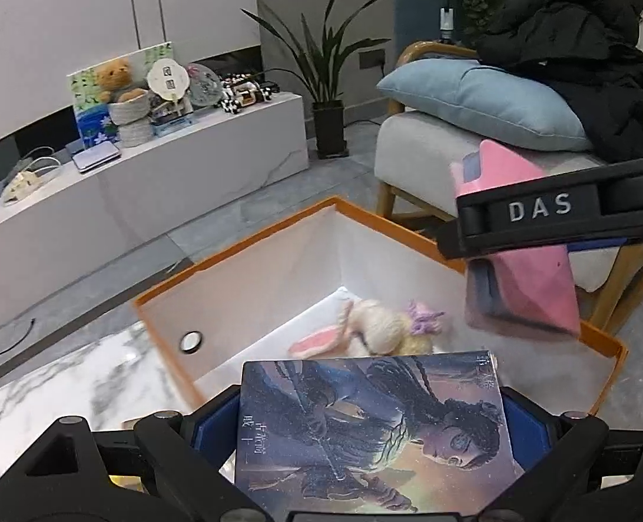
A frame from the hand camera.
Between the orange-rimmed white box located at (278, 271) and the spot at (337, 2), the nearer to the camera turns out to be the orange-rimmed white box located at (278, 271).
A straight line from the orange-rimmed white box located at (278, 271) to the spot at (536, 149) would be 553 mm long.
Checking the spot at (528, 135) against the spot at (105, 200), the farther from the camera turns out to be the spot at (105, 200).
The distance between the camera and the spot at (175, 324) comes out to 354 mm.
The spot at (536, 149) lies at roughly 704 mm from the camera.
